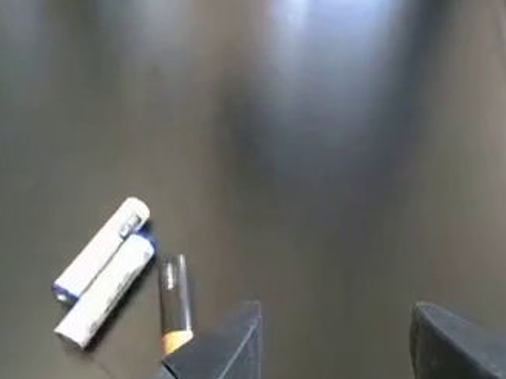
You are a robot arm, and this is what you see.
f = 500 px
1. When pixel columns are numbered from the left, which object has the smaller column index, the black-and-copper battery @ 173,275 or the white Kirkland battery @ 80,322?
The white Kirkland battery.
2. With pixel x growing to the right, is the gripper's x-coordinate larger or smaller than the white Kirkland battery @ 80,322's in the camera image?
Larger.
